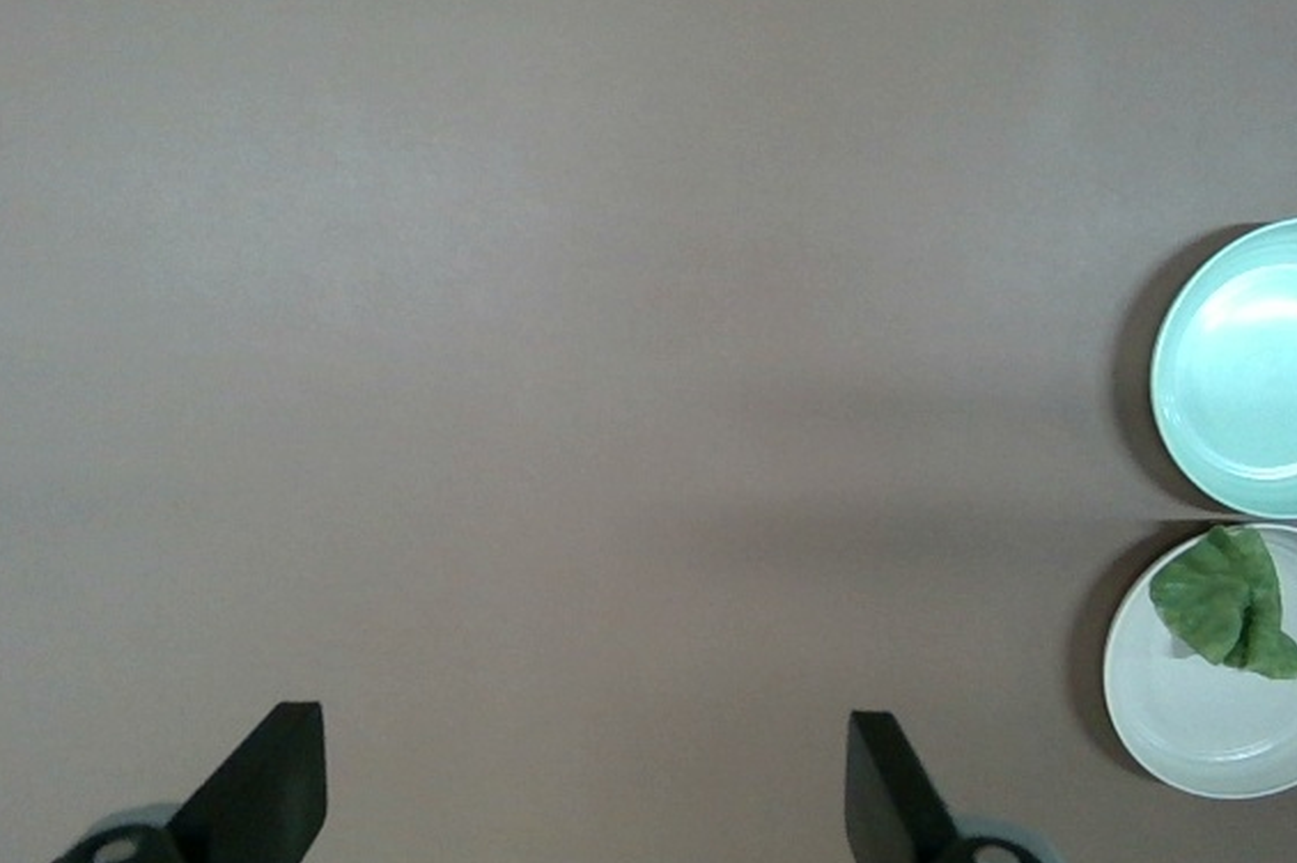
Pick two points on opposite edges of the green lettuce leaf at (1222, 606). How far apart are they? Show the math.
Actual size ≈ 9.4 cm
Edge pixels: (1197, 545), (1248, 668)
Size in pixels = √((1248 − 1197)² + (668 − 545)²) = 133 px
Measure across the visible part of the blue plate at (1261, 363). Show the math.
Actual size ≈ 19.0 cm
Edge pixels: (1260, 228), (1260, 515)
Size in pixels = 515 − 228 = 287 px
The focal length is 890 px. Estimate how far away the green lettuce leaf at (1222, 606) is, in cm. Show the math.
Depth = focal length × actual size ÷ size in pixels = 890 × 9.4 ÷ 133 = 62.9 cm
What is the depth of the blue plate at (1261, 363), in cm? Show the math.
Depth = focal length × actual size ÷ size in pixels = 890 × 19.0 ÷ 287 = 58.9 cm
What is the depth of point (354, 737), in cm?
63.1
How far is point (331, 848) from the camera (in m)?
0.642
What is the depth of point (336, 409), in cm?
59.9
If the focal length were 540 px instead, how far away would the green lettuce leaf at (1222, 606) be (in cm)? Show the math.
Depth = focal length × actual size ÷ size in pixels = 540 × 9.4 ÷ 133 = 38.2 cm
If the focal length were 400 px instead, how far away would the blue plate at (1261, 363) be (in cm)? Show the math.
Depth = focal length × actual size ÷ size in pixels = 400 × 19.0 ÷ 287 = 26.5 cm
